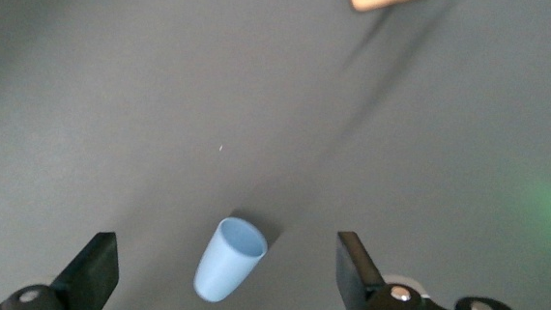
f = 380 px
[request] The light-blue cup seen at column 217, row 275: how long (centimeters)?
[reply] In the real world, the longest dimension of the light-blue cup seen at column 217, row 275 is about 13.4 cm.
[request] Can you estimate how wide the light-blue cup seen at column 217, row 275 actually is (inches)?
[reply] The width across the light-blue cup seen at column 217, row 275 works out to 2.8 in.
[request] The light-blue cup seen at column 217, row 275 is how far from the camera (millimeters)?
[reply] The range from the camera to the light-blue cup seen at column 217, row 275 is 529 mm.
